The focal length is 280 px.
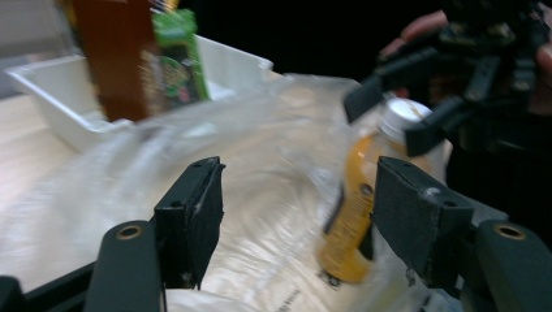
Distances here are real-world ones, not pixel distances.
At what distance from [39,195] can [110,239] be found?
12.24 inches

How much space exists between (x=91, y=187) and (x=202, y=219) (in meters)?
0.215

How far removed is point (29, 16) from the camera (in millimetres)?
1286

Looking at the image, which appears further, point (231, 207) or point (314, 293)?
point (231, 207)

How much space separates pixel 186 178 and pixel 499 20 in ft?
0.796

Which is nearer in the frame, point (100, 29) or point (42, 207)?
point (100, 29)

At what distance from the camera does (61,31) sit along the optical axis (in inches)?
55.18

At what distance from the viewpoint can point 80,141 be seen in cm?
31.7

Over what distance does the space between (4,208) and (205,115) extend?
0.221 metres

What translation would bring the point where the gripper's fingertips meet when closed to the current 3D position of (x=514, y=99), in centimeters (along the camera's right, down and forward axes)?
(13.2, -4.1, 5.3)

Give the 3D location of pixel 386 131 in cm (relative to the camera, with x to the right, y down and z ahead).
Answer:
(7.2, -1.6, 18.5)

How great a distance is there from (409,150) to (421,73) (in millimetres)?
101

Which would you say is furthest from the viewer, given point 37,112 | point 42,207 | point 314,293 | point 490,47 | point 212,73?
point 212,73

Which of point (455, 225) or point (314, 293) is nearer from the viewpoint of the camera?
point (455, 225)

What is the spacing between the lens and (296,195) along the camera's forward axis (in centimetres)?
33.7

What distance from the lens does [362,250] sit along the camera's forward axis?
232 mm

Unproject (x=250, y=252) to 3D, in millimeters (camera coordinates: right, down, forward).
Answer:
(-24, 93, 270)

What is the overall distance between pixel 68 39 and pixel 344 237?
177.4cm

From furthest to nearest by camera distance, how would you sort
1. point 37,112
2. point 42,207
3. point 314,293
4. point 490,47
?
point 37,112 > point 42,207 > point 314,293 > point 490,47

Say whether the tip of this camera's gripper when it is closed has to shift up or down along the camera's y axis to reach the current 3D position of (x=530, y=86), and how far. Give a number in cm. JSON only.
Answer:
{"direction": "up", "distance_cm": 4.9}

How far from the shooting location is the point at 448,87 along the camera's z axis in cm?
23.5

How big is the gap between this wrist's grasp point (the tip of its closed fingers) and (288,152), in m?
0.230

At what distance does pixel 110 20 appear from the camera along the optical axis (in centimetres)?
24.6

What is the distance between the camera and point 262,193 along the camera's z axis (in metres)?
0.334

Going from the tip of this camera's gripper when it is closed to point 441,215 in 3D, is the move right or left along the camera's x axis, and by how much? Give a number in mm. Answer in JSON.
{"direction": "right", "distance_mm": 30}

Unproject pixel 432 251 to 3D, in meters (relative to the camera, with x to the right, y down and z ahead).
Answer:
(0.039, 0.024, 0.070)

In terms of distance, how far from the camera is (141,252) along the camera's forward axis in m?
0.058
